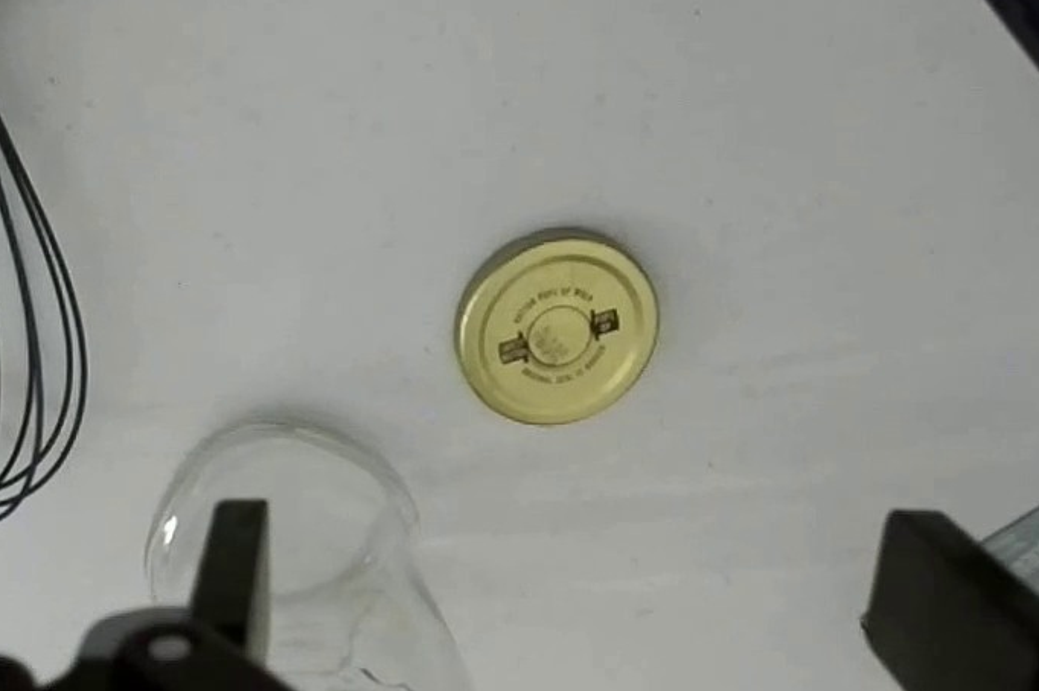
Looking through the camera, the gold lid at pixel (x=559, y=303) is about 360 millimeters away.
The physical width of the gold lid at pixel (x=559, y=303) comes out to 66 millimeters.
